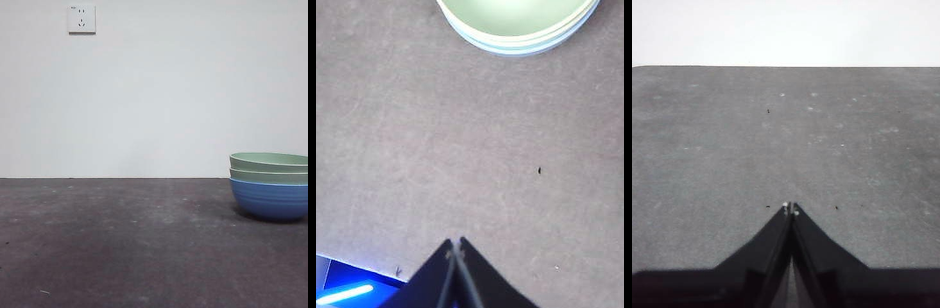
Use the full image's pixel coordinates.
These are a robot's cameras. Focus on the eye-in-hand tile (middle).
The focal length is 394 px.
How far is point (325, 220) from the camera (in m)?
0.394
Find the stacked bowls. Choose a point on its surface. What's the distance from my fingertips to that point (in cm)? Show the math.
Where the fingertips would meet: pixel (456, 248), depth ≈ 13.4 cm
Stacked bowls: pixel (517, 3), depth ≈ 35.9 cm
Ahead = object depth − fingertip depth = 35.9 − 13.4 = 22.5 cm
Right of the fingertips ≈ 5.5 cm
Down from the fingertips ≈ -17.9 cm
Total distance = √(ahead² + right² + down²) = √(22.5² + 5.5² + (-17.9)²) = 29.3 cm
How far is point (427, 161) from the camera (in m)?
0.376
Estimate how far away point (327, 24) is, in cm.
40.4
